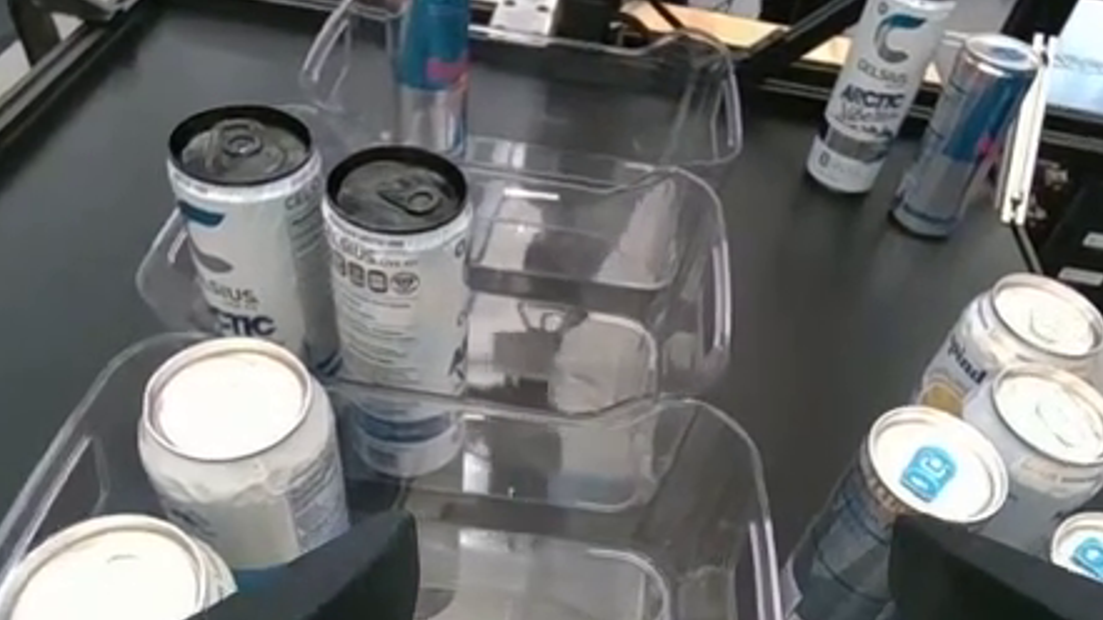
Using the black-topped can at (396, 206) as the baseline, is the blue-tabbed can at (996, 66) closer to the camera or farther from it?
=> farther
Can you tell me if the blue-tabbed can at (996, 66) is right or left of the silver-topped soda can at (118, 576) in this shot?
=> right
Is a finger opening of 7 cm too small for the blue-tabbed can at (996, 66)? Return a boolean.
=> false
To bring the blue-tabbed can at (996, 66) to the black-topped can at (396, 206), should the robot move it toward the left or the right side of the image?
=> left
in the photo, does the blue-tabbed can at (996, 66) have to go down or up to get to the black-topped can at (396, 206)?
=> down
